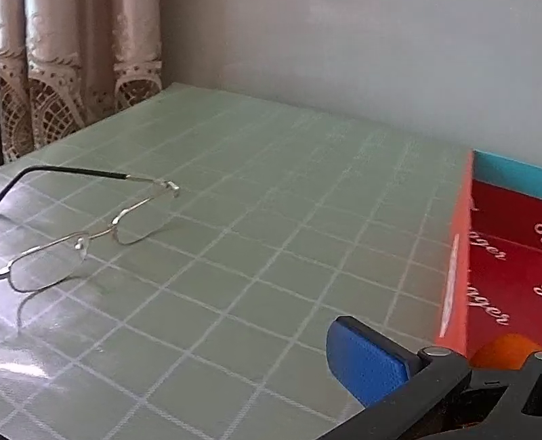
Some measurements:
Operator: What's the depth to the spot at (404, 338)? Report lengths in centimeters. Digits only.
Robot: 24.6
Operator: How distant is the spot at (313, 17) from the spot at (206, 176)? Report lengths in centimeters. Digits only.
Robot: 27.1
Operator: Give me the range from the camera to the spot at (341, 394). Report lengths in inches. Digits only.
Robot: 8.3
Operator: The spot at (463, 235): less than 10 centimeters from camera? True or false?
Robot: false
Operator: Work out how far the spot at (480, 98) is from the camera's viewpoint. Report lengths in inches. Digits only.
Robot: 19.7
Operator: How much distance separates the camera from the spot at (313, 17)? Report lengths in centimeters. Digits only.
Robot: 54.1
